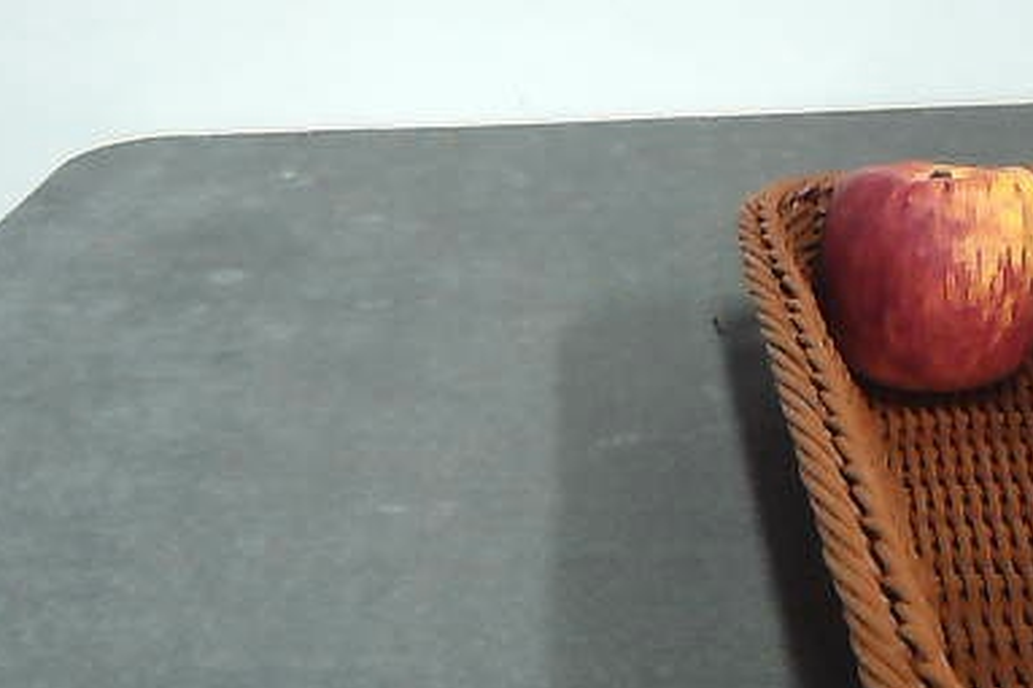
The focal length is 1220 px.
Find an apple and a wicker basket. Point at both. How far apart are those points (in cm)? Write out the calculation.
Apple: pixel (934, 265), depth ≈ 35.8 cm
Wicker basket: pixel (977, 513), depth ≈ 34.0 cm
Offset in the image plane ≈ 7.2 cm
Depth offset = 35.8 - 34.0 = 1.8 cm
Distance = √(offset in the image plane² + depth offset²) = √(7.2² + 1.8²) = 7.4 cm
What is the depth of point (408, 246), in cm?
56.2
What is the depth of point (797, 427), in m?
0.291
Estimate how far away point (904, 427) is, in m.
0.379
